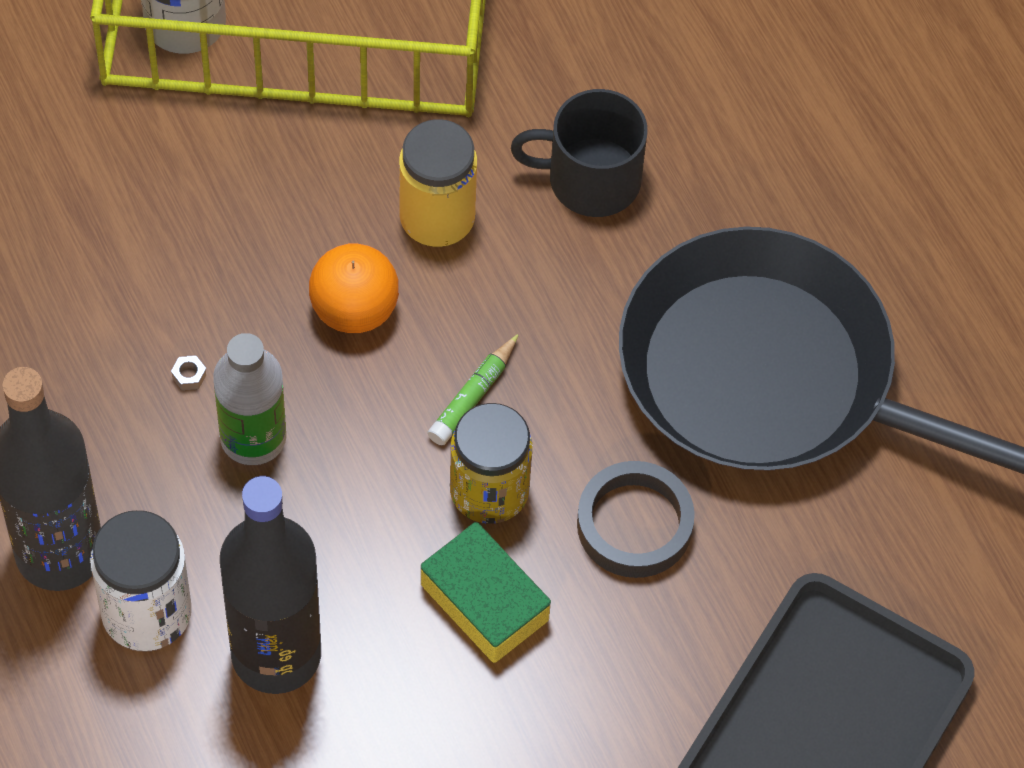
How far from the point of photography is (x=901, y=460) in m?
2.82

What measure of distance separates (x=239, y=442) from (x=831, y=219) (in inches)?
22.86

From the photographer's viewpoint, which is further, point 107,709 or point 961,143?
point 961,143

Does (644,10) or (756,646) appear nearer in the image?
(756,646)

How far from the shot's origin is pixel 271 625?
2.58 m

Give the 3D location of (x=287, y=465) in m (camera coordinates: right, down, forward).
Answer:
(-0.193, 0.070, 2.803)

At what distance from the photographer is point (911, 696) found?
2716mm

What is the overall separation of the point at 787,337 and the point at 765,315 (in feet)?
0.09

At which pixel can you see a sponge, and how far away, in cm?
(485, 592), 270.9 cm

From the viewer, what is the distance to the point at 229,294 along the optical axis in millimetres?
2880

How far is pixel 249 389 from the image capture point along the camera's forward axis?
2.69 m

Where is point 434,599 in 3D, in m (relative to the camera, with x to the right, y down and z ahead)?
(-0.065, 0.182, 2.745)

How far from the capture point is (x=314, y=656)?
2.68m

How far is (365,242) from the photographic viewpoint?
2.91 meters

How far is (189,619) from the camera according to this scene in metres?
2.73

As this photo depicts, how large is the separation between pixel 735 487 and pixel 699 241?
226 millimetres

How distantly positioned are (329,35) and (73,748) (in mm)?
672

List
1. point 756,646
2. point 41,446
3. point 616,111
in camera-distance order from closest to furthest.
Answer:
point 41,446 → point 756,646 → point 616,111
